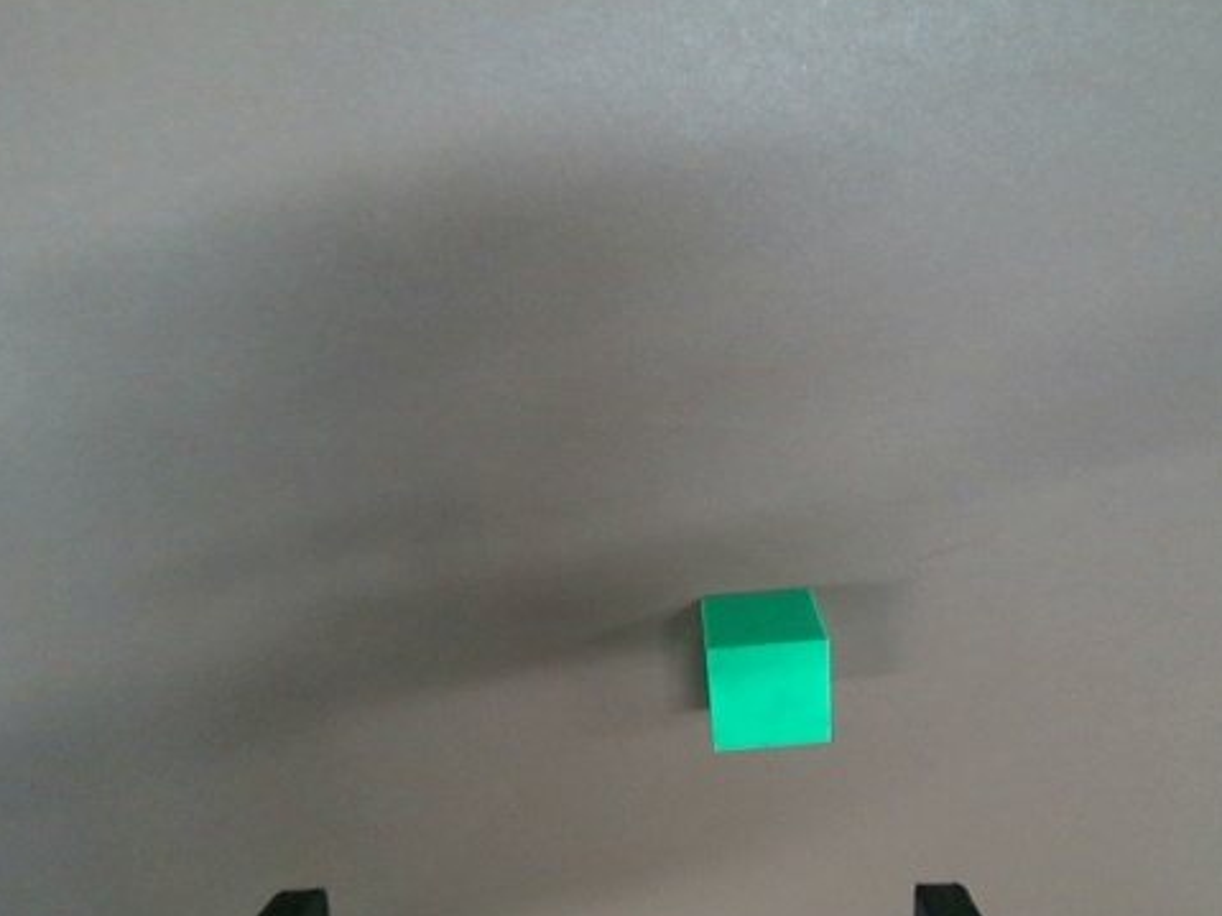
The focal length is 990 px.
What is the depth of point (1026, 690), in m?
0.327
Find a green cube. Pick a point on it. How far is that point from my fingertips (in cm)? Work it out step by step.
Where the fingertips would meet: at (624, 902), depth ≈ 16.4 cm
Green cube: at (766, 639), depth ≈ 28.4 cm
Forward = object depth − fingertip depth = 28.4 − 16.4 = 12.0 cm
Right of the fingertips ≈ 3.3 cm
Down from the fingertips ≈ -3.2 cm
Total distance = √(forward² + right² + down²) = √(12.0² + 3.3² + (-3.2)²) = 12.9 cm
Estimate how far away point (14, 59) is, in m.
0.244
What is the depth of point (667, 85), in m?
0.252
